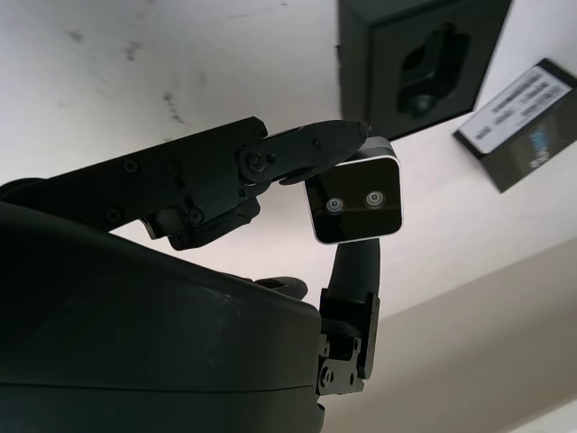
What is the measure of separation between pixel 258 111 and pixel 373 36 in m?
0.087

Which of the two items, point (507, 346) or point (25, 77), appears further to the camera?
point (507, 346)

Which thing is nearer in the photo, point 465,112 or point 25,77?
point 25,77

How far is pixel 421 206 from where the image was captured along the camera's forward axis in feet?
1.216

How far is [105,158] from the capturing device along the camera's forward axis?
21.8 cm

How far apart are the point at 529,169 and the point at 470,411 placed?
574 mm

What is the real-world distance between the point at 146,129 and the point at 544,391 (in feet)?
2.805

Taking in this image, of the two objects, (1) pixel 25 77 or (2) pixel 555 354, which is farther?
(2) pixel 555 354

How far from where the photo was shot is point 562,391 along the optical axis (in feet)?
2.272

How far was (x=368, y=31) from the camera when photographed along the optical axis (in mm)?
169

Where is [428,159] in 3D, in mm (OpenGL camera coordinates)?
(118, 52, -314)

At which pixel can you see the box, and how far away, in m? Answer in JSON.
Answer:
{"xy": [425, 59], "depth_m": 0.192}

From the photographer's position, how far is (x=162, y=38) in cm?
17.6

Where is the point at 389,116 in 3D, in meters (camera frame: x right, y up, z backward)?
(0.058, 0.062, -0.217)

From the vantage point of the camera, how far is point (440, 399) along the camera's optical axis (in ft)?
2.339

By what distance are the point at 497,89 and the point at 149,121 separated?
271mm

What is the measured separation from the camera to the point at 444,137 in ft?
0.980

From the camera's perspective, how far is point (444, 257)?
1.641ft
